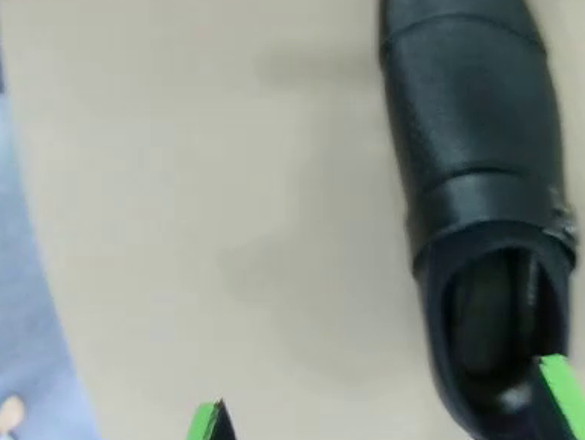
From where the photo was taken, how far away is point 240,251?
33.2 cm

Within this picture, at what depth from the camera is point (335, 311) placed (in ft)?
1.095

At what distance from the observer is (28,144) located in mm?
335

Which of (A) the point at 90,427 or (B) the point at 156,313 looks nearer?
(B) the point at 156,313

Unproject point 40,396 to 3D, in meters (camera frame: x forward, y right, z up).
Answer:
(1.622, -0.837, -0.571)

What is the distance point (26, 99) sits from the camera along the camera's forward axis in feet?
1.069

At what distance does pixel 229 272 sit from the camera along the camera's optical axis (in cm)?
33.7

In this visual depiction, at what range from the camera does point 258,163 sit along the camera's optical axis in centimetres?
31.4

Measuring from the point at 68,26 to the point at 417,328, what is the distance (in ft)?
0.937

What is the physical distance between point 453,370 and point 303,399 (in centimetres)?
14.1

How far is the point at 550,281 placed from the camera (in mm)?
222

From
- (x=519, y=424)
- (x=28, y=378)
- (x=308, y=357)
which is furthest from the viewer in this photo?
(x=28, y=378)

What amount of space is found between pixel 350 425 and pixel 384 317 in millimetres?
86

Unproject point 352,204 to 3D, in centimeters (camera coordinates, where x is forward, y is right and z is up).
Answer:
(31.3, 3.4, 0.9)

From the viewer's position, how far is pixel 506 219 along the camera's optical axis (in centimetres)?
20.9

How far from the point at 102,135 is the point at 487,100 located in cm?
22.4

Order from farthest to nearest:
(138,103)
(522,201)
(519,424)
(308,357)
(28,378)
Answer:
(28,378) > (308,357) > (138,103) > (519,424) > (522,201)

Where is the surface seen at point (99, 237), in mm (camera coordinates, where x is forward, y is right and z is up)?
(345, -126, -10)

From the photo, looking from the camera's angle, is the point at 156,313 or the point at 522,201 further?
the point at 156,313

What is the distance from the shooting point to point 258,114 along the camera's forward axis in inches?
12.07

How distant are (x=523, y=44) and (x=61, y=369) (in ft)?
5.426

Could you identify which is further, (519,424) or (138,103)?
(138,103)

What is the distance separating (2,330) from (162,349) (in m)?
1.489
